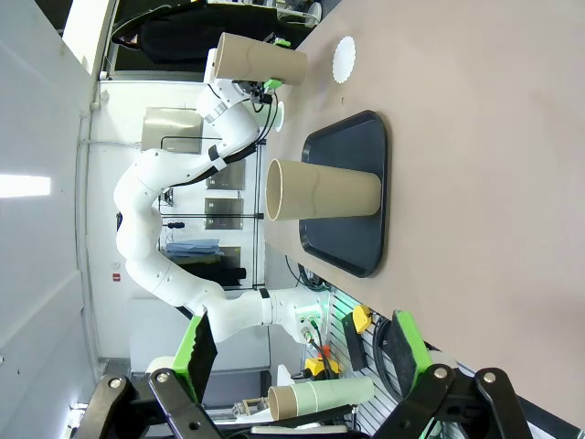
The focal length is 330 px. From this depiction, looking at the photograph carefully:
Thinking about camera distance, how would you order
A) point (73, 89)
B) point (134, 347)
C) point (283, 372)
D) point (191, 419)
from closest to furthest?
point (191, 419)
point (283, 372)
point (73, 89)
point (134, 347)

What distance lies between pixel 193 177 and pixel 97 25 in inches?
167.60

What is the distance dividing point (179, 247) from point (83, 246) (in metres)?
1.326

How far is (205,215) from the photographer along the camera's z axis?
427.0 cm

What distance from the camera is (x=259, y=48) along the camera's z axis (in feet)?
1.714

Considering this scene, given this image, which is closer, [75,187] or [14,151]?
[14,151]

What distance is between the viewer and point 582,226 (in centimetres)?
19.4

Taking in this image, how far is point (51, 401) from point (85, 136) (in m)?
3.205

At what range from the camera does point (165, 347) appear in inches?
158.71

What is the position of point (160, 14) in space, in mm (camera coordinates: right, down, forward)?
(-1031, -1644, 2047)

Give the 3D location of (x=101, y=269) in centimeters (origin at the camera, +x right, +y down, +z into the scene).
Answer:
(-258.7, 55.4, 392.4)

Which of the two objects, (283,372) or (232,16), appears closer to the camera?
(283,372)

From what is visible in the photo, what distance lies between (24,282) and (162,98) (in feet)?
9.739

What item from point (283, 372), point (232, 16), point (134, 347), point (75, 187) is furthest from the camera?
point (134, 347)

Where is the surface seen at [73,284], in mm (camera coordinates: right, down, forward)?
(-2696, 695, 3408)

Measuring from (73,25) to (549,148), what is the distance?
16.585 feet

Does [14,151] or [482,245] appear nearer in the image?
[482,245]

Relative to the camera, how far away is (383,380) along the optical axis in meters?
0.680

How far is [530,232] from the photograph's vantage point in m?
0.246

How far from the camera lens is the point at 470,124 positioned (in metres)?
0.312

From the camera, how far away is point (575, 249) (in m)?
0.200

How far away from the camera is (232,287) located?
4.266 meters

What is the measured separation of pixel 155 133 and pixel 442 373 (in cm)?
456.2
